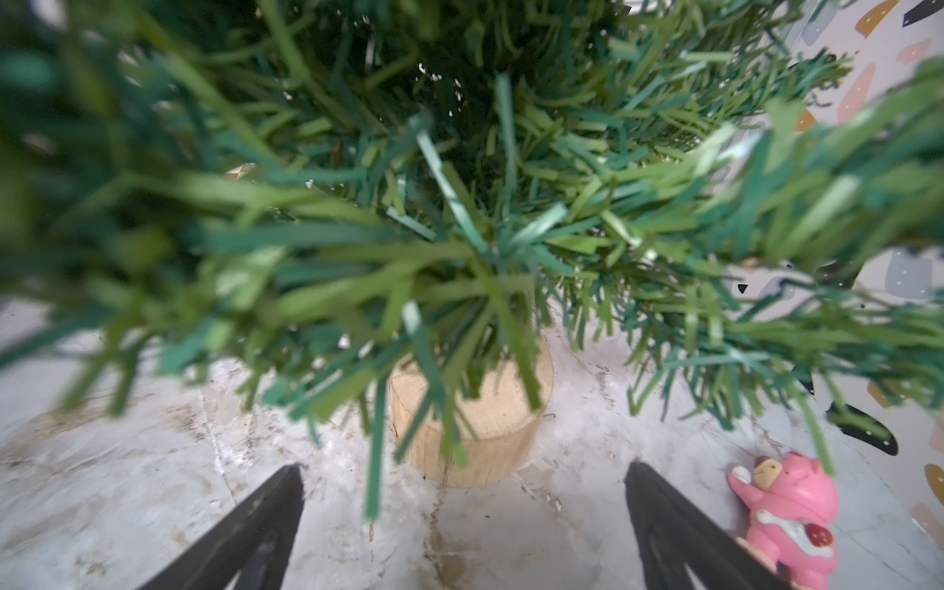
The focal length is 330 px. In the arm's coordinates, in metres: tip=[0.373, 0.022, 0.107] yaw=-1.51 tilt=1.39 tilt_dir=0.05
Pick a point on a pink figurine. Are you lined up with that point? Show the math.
Pink figurine: pixel (786, 510)
Spot straight below the gripper: (448, 585)
Gap right in the image ≈ 0.171 m
Gap up in the image ≈ 0.029 m
Image right, in the arm's axes = (cos(yaw), sin(yaw)) = (cos(-1.51), sin(-1.51)) = (0.061, -0.998)
Image up, in the arm's axes = (-sin(yaw), cos(yaw)) = (0.998, 0.061)
Move = gap right * image right + gap up * image up = 0.171 * (0.061, -0.998) + 0.029 * (0.998, 0.061) = (0.039, -0.169) m
Target = tip + move = (0.373, 0.022) + (0.039, -0.169) = (0.412, -0.147) m
Distance to move = sqrt(0.039^2 + (-0.169)^2) = 0.173 m
Lined up (within 0.02 m)? 0.173 >= 0.02, so no
